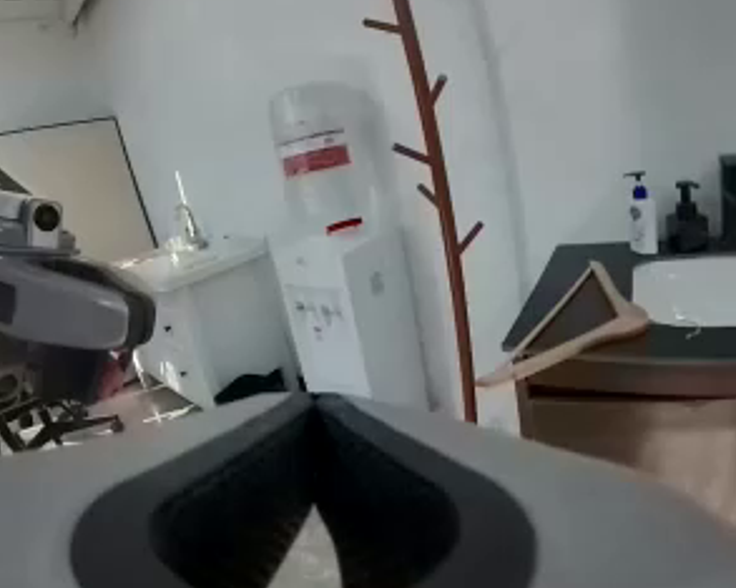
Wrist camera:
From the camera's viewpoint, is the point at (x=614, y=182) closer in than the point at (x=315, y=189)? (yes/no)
Yes

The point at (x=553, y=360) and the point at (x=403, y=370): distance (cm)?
About 73.2 centimetres

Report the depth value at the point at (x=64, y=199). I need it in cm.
About 193.3 centimetres

